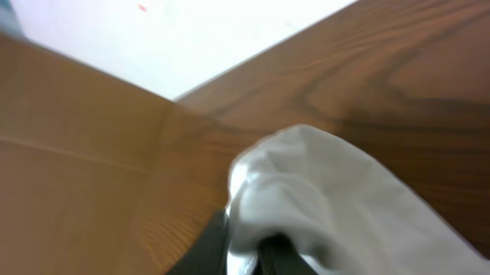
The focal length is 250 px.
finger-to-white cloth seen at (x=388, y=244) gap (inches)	3.9
